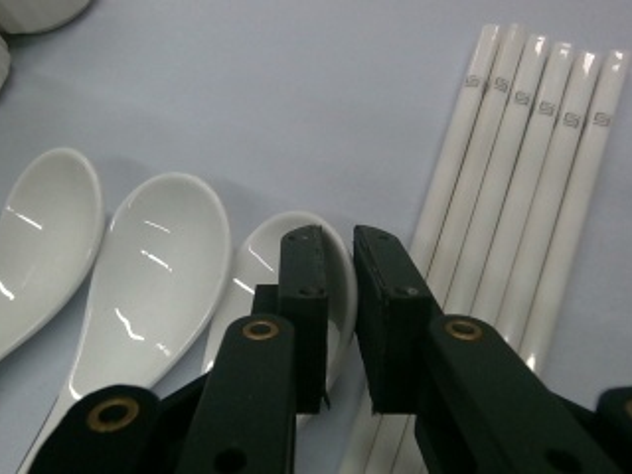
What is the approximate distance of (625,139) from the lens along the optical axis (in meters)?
0.137

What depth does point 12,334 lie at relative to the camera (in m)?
0.121

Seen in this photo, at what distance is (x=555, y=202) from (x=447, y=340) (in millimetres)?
78

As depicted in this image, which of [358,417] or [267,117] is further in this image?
[267,117]

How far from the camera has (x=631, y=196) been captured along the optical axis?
129 millimetres

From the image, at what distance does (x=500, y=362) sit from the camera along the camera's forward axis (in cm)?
6.2

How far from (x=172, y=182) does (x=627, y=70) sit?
154 mm

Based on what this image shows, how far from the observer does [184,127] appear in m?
0.161

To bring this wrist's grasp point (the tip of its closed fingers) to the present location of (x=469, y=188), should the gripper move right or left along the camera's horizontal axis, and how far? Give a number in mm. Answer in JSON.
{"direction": "right", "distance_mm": 41}

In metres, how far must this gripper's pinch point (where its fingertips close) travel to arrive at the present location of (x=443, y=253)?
0.032

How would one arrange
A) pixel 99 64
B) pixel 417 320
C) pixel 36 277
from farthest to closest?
1. pixel 99 64
2. pixel 36 277
3. pixel 417 320

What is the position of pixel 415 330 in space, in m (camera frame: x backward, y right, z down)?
(-0.073, 0.017, 0.016)

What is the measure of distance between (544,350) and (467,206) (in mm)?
44

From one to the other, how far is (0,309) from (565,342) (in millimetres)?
162

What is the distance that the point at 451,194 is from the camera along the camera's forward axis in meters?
0.131

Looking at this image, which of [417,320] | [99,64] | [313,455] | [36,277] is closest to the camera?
[417,320]

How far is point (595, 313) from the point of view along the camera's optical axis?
0.378 feet

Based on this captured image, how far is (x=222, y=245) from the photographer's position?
118mm

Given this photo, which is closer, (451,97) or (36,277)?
(36,277)

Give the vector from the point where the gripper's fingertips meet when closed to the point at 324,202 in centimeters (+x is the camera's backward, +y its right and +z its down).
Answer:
(-2.7, -0.2, -1.8)

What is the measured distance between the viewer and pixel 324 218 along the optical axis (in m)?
0.137

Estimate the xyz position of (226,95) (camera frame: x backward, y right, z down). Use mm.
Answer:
(-166, -35, -55)

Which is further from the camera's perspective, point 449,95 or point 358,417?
point 449,95

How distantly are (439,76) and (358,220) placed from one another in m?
0.065

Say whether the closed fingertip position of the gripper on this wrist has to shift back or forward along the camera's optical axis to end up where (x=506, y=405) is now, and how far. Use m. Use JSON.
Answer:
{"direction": "back", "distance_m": 0.059}

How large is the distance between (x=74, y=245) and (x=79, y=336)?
0.028m

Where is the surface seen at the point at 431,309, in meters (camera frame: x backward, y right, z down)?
(-0.073, 0.019, 0.012)
